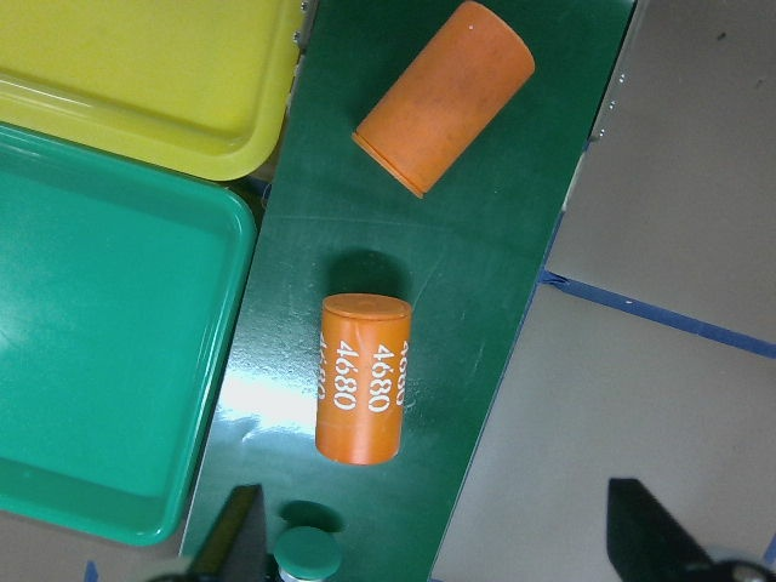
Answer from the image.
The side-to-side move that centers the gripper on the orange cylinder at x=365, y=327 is 2.4 cm left.
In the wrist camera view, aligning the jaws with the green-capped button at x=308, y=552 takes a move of 6.0 cm left and 11.2 cm down.
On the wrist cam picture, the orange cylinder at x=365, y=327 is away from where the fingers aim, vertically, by 2.8 cm up.
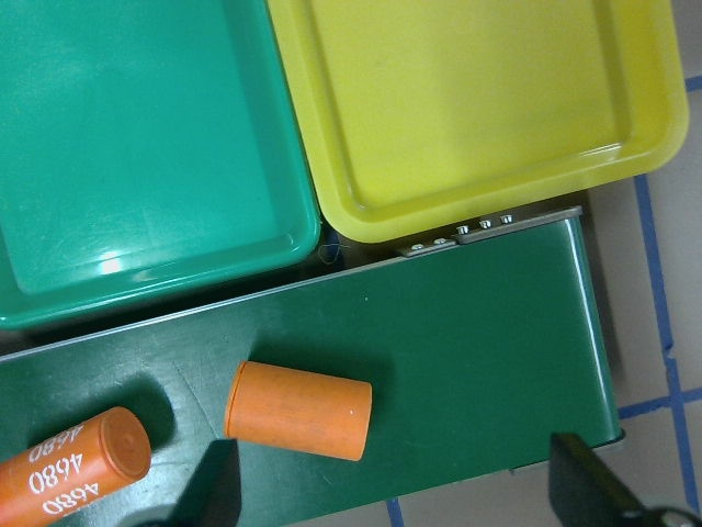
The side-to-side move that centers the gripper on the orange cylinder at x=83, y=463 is 16.5 cm left.
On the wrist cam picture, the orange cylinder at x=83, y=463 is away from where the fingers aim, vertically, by 7.0 cm down.
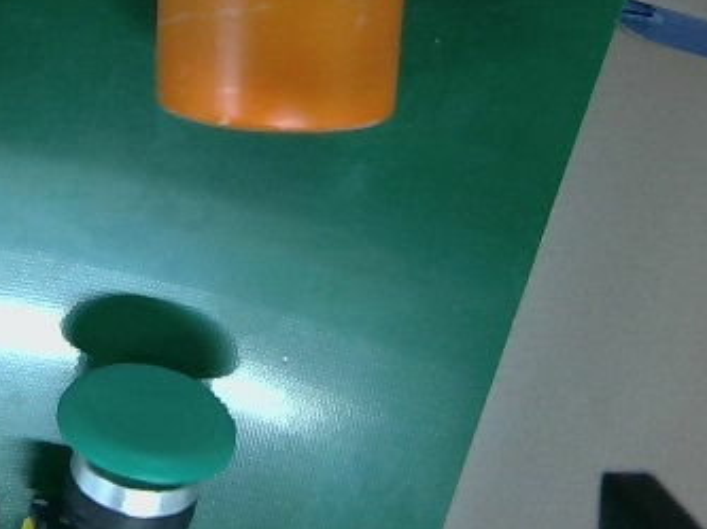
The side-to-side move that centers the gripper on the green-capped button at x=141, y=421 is 2.8 cm left.
